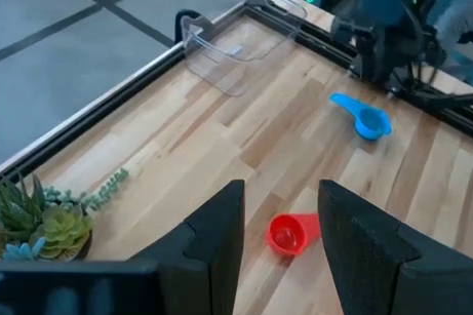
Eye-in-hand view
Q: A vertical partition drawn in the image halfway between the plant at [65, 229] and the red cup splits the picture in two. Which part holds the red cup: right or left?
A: Right.
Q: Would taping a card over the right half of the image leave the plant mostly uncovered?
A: Yes.
